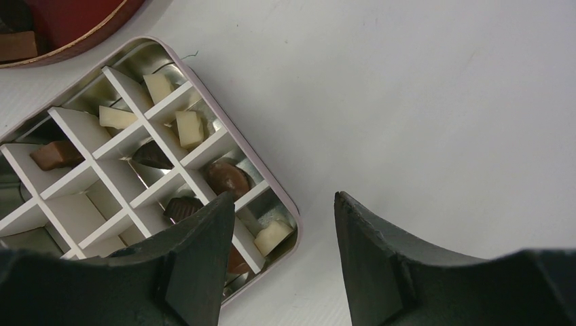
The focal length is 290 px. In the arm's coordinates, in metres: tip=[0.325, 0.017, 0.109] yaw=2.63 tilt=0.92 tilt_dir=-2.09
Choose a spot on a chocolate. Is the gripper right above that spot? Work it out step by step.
Chocolate: pixel (56, 155)
Spot straight below the gripper: (283, 191)
Error right in the image ≈ -0.166 m
Error up in the image ≈ 0.025 m
Image right, in the arm's axes = (cos(yaw), sin(yaw)) = (cos(2.63), sin(2.63)) = (-0.872, 0.490)
Image up, in the arm's axes = (-sin(yaw), cos(yaw)) = (-0.490, -0.872)
Move = error right × image right + error up × image up = -0.166 × (-0.872, 0.490) + 0.025 × (-0.490, -0.872) = (0.133, -0.103) m
Target = tip + move = (0.325, 0.017) + (0.133, -0.103) = (0.458, -0.086) m
Length of the move = √(0.133² + (-0.103)²) = 0.168 m
Lined up (within 0.02 m)? 0.168 ≥ 0.02, so no
